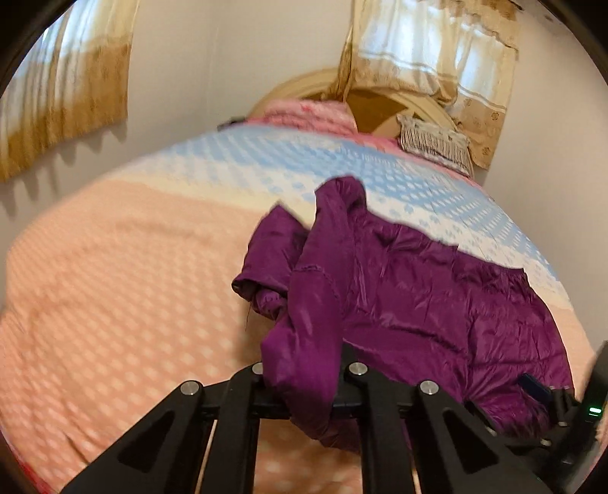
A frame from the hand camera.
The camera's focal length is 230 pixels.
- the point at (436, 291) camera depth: 25 cm
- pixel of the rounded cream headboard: (304, 81)
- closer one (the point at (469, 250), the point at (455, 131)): The point at (469, 250)
